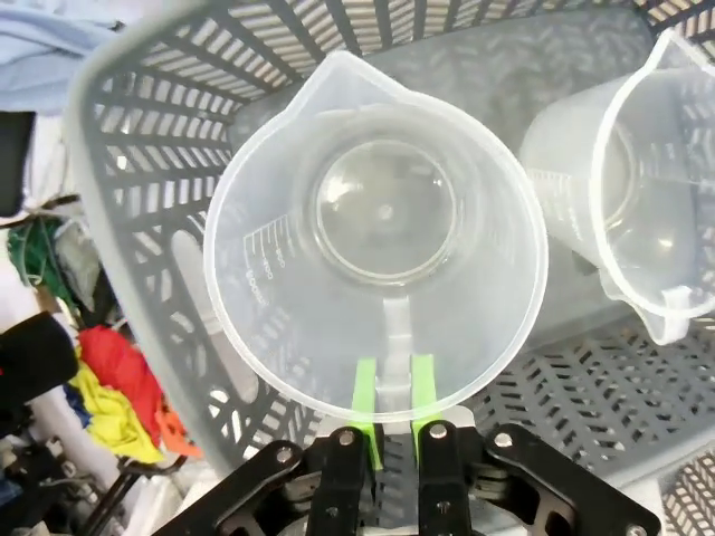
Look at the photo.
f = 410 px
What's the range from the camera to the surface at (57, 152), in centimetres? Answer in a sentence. In camera coordinates, the surface at (57, 152) has a depth of 116.4 centimetres.
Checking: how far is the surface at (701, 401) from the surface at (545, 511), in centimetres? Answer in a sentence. Measured point to point, the surface at (701, 401) and the surface at (545, 511) are 13.7 centimetres apart.
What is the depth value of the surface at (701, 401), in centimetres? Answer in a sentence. The depth of the surface at (701, 401) is 14.1 centimetres.
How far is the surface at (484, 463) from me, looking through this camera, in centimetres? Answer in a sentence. Relative to the camera, the surface at (484, 463) sits at a depth of 9.4 centimetres.
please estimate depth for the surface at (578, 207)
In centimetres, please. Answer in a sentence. From the lens, the surface at (578, 207) is about 12.6 centimetres away.
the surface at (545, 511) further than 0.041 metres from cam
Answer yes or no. Yes.
